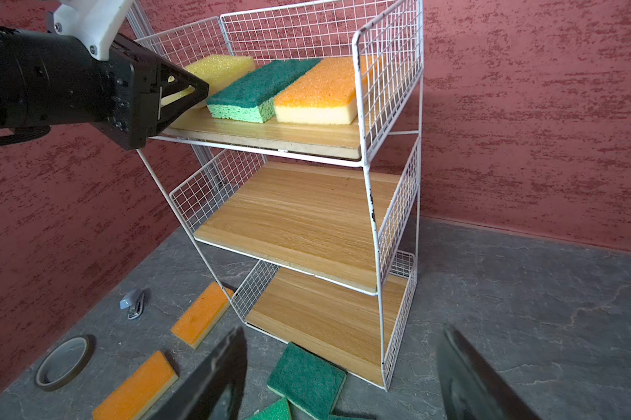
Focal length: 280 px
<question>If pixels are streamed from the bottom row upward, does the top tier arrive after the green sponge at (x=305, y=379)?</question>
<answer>Yes</answer>
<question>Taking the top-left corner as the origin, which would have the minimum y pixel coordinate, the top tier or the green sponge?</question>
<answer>The top tier</answer>
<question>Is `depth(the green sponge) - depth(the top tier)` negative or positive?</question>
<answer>Positive</answer>
